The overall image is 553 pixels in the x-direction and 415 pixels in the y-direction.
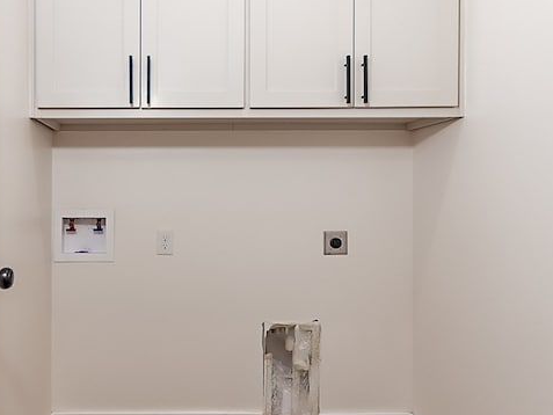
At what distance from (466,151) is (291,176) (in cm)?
76

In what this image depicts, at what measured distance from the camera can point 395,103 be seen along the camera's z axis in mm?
2323

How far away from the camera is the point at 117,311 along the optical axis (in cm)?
267

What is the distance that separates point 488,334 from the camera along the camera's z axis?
6.90 ft

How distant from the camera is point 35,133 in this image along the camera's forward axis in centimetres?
230

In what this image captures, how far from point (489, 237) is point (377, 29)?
85 cm

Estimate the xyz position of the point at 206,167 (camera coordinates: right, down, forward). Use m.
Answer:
(-0.30, -0.17, 2.68)

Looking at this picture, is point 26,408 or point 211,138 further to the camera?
point 211,138

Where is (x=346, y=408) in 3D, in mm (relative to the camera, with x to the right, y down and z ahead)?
(305, 882, 2752)

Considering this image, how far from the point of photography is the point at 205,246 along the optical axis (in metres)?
2.69

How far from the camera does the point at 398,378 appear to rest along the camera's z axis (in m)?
2.77

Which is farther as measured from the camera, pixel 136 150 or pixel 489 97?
pixel 136 150

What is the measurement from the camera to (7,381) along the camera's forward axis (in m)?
1.93

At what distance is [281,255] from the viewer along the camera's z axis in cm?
271

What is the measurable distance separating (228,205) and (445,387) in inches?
44.8

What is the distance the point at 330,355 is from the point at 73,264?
1.17 meters

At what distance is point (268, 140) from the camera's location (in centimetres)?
270

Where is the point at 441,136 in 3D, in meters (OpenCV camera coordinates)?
(0.64, -0.28, 2.47)

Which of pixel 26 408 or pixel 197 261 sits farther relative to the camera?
pixel 197 261

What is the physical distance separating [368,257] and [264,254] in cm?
45

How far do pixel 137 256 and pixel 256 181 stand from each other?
60 cm
